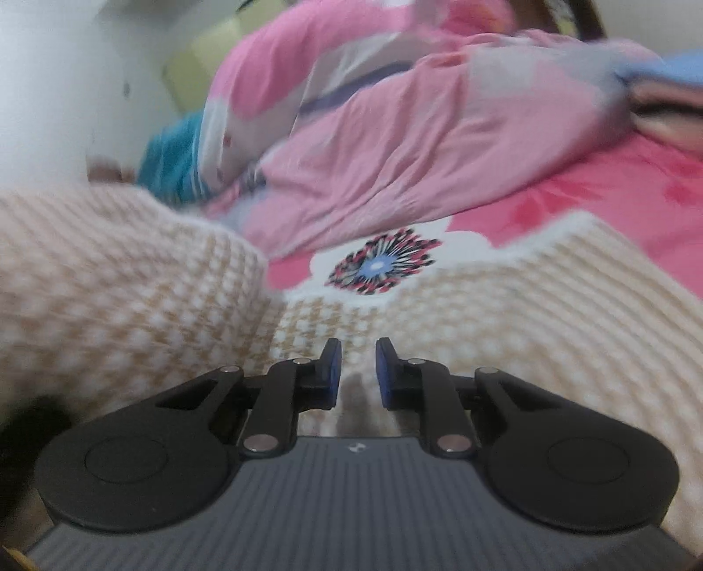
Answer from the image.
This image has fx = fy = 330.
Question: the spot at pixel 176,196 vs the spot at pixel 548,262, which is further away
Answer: spot at pixel 176,196

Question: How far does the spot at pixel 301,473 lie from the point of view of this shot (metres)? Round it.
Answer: 0.05

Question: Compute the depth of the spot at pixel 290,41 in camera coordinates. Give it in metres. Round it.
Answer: 0.52

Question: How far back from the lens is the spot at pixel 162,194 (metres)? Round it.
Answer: 0.79

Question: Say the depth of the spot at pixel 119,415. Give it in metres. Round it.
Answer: 0.05

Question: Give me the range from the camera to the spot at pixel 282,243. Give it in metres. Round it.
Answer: 0.51

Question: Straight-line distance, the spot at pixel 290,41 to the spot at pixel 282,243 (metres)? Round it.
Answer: 0.41

